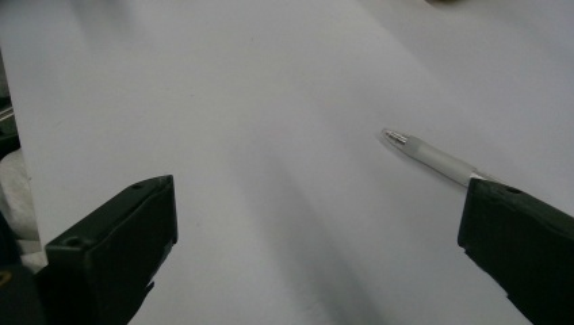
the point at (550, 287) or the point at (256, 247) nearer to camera The point at (550, 287) sits closer.
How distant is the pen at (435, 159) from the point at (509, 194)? approx 3.8 inches
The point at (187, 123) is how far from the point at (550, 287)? Best guess: 7.8 inches.
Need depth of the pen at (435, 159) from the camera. Its depth is about 6.7 inches.
